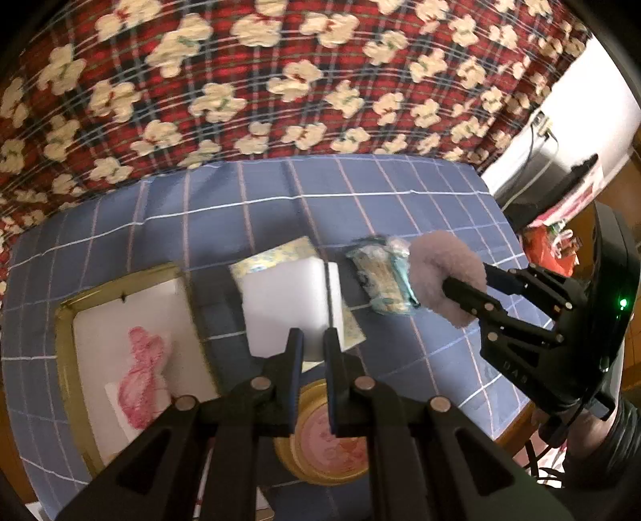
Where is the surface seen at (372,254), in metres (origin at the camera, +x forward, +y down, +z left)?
(0.314, -0.026, -0.078)

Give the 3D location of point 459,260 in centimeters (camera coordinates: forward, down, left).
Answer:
(16.6, -1.0, -11.4)

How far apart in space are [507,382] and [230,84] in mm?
626

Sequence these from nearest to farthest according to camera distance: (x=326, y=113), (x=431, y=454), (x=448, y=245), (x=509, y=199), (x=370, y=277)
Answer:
(x=431, y=454), (x=448, y=245), (x=370, y=277), (x=326, y=113), (x=509, y=199)

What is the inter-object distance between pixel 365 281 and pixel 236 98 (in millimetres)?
309

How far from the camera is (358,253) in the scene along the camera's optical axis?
32.0 centimetres

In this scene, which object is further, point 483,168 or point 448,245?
point 483,168

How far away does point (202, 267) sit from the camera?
0.289m

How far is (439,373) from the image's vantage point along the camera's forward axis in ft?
0.939

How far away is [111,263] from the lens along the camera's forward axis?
0.849 feet

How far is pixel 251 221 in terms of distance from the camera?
0.333m

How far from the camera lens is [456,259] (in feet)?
0.547

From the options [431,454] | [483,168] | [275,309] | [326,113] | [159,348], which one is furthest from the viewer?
[483,168]

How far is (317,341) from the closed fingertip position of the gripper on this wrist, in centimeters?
0.5

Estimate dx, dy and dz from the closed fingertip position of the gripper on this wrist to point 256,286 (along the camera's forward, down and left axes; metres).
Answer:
(0.018, -0.027, 0.035)

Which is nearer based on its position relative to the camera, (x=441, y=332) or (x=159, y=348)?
(x=159, y=348)

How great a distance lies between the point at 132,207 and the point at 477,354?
596 millimetres

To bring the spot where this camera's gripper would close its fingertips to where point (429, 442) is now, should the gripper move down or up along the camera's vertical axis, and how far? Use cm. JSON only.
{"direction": "down", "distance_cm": 1.7}

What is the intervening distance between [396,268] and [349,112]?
28.2 centimetres

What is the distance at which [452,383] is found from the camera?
28.3 cm

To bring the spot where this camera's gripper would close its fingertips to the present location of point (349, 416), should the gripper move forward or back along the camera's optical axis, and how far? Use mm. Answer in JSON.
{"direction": "back", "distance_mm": 63}

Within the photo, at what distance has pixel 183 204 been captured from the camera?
32.1 centimetres

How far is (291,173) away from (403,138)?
26.6 cm

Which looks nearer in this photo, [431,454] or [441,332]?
[431,454]

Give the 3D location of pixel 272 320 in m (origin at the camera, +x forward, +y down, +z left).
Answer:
(0.143, 0.028, 0.024)

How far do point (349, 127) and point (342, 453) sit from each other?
1.594 feet

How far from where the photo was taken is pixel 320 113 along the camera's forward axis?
34.3 centimetres
